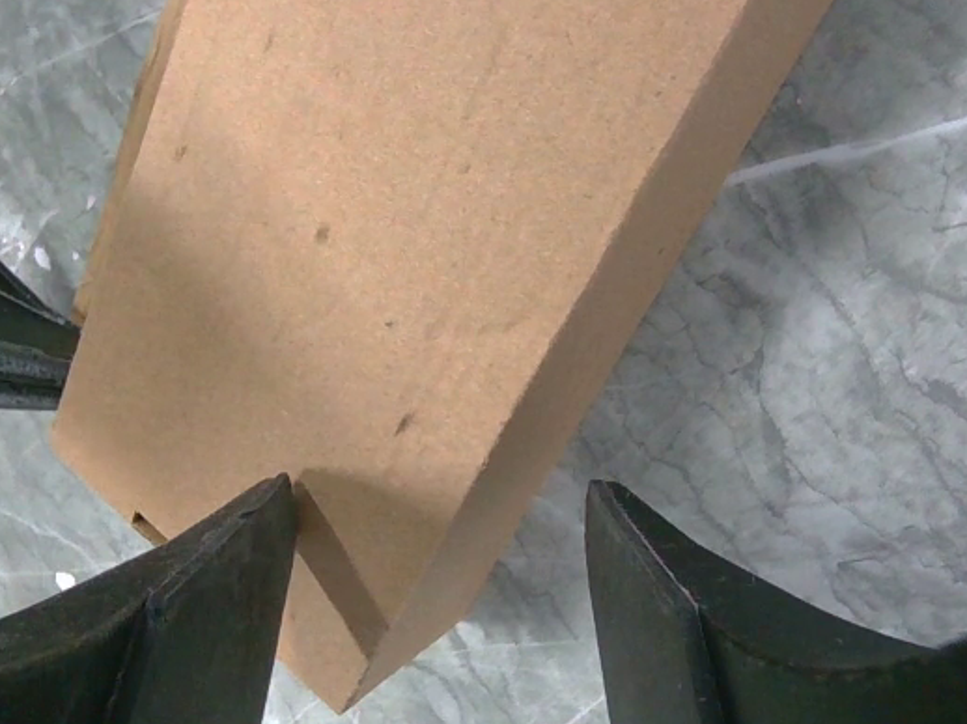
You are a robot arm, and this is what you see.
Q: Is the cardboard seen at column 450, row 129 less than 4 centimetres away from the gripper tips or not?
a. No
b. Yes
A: a
